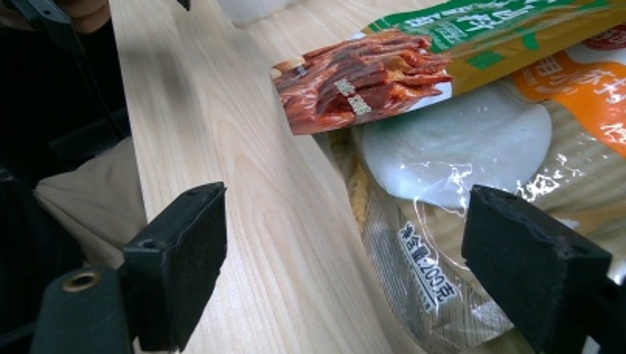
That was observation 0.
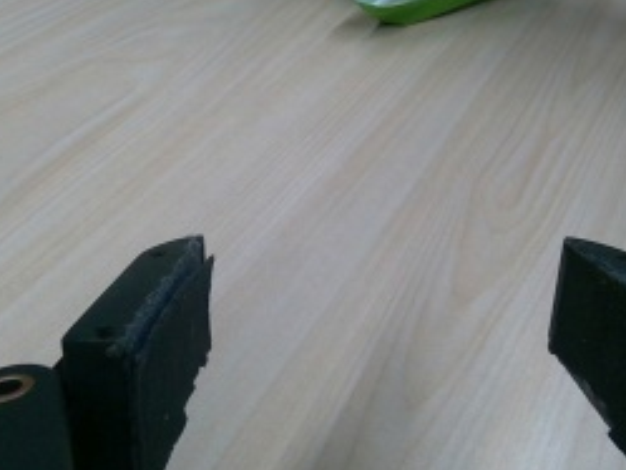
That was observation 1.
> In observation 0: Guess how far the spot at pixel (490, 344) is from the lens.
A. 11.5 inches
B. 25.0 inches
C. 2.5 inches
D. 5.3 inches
D
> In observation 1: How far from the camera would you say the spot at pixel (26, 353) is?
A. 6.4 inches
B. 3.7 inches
A
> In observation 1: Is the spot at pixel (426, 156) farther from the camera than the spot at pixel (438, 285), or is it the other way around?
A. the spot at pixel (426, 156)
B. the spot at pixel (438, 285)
A
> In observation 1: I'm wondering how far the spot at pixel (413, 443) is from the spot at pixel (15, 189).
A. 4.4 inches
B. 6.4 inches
B
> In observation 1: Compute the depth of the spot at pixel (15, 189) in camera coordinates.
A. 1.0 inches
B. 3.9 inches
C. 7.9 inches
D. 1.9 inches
C
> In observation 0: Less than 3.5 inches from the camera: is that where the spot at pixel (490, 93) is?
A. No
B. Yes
A
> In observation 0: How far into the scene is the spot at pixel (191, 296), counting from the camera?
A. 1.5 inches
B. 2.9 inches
B
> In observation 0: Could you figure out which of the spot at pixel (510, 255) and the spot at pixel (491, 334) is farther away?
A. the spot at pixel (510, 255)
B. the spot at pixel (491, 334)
B
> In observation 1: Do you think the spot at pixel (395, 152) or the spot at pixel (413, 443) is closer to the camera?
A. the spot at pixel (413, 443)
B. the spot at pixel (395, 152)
A
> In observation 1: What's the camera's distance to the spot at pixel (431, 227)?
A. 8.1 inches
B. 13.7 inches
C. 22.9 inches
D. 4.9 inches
A
